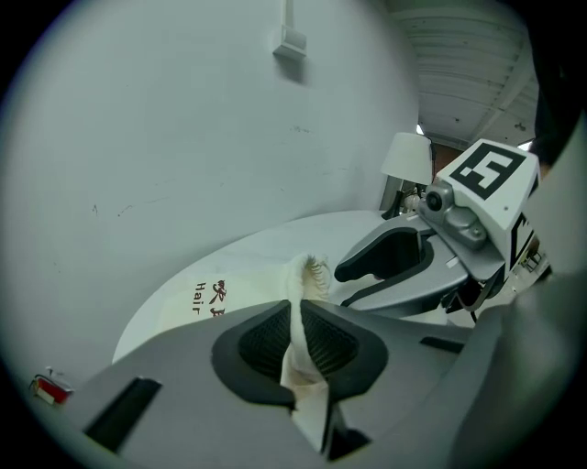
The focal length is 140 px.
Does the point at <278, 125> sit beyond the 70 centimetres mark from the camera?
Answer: no
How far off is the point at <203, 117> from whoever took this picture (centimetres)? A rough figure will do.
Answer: approx. 22 centimetres
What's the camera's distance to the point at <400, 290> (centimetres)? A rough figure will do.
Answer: approx. 8 centimetres
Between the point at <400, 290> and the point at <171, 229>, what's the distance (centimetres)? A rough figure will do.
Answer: approx. 43 centimetres
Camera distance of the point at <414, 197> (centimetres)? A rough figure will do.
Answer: approx. 87 centimetres
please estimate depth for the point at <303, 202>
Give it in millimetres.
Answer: approx. 516 millimetres
